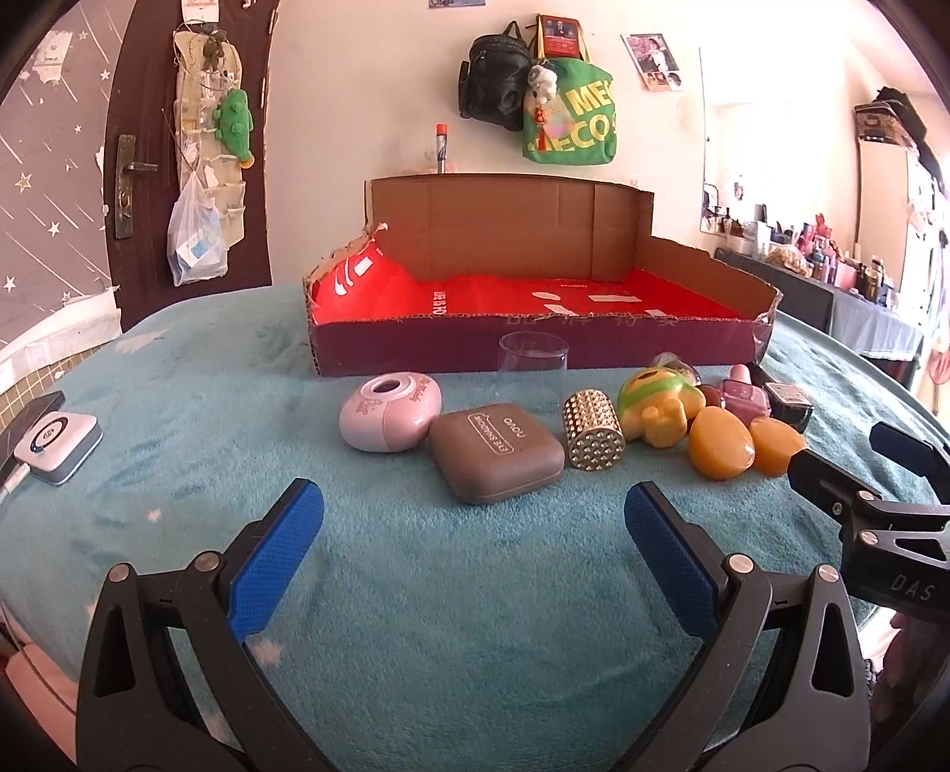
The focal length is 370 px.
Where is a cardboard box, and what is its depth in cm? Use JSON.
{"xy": [473, 258], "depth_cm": 44.4}
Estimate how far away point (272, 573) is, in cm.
7.1
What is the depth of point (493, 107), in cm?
91.3
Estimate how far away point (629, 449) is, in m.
0.16
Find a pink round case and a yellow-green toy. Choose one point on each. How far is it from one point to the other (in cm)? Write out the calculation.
Pink round case: pixel (387, 416), depth ~ 15.1 cm
Yellow-green toy: pixel (658, 400), depth ~ 15.2 cm
Gap across the image ~ 12.1 cm
Depth gap = 15.2 - 15.1 = 0.1 cm
Total distance = sqrt(gap across the image**2 + depth gap**2) = sqrt(12.1**2 + 0.1**2) = 12.1 cm
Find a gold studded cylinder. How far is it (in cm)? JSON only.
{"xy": [592, 427], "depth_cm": 14.4}
